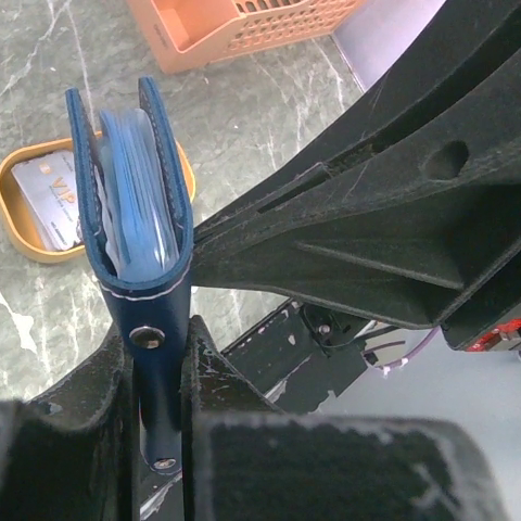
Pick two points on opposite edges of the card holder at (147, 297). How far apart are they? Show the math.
Actual span ≈ 1.6 cm
Opposite edges: (99, 284), (187, 270)
Apparent span = sqrt((187 - 99)^2 + (284 - 270)^2) = 89 px
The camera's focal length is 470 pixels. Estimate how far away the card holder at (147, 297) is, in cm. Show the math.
Distance from the camera = focal length * actual span / apparent span = 470 * 1.6 / 89 = 8.4 cm
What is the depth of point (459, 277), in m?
0.124
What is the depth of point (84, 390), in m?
0.083
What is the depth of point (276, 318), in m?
0.540
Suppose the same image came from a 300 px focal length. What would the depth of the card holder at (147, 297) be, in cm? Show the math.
Distance from the camera = focal length * actual span / apparent span = 300 * 1.6 / 89 = 5.4 cm
